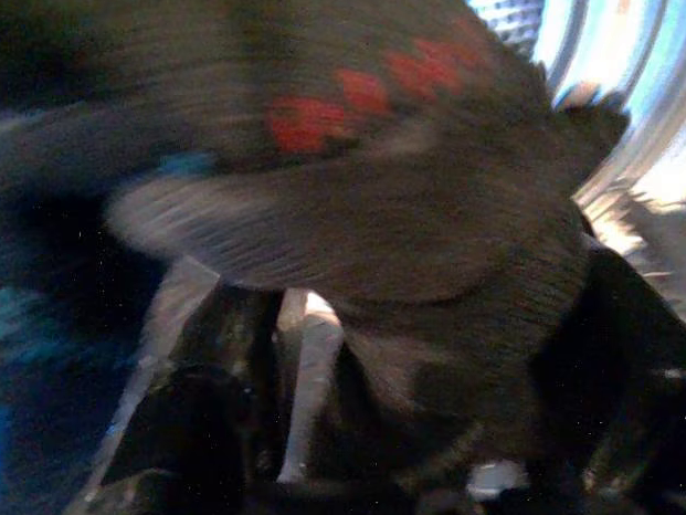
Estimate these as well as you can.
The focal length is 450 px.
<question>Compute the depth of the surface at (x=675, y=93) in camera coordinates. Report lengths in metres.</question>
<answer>0.397m.</answer>
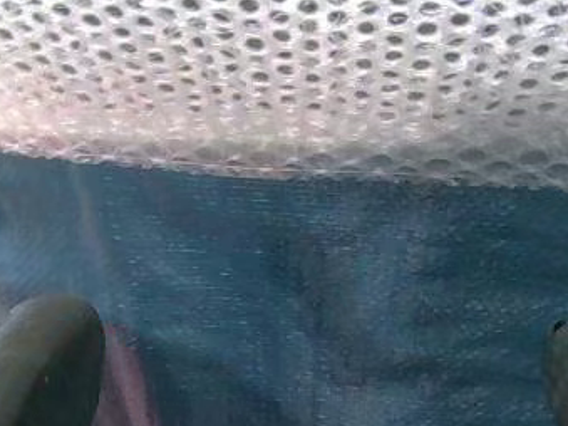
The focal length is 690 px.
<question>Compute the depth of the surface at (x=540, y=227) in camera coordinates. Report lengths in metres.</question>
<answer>0.210m.</answer>
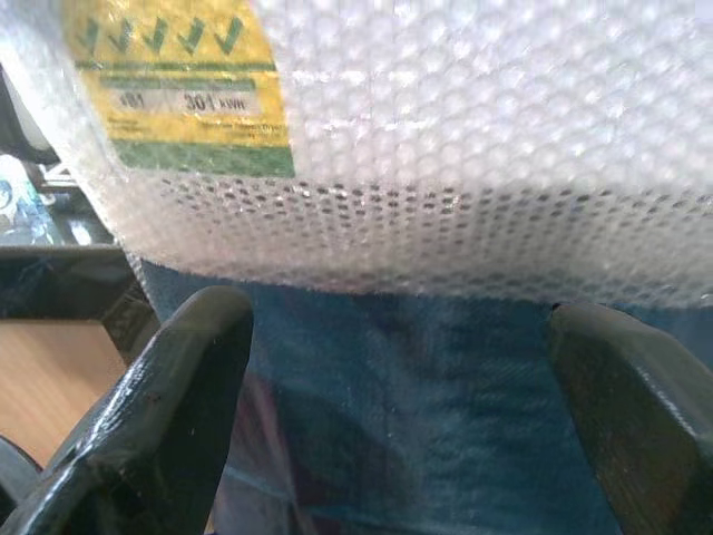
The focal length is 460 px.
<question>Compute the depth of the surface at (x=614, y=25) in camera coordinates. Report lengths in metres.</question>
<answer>0.133m.</answer>
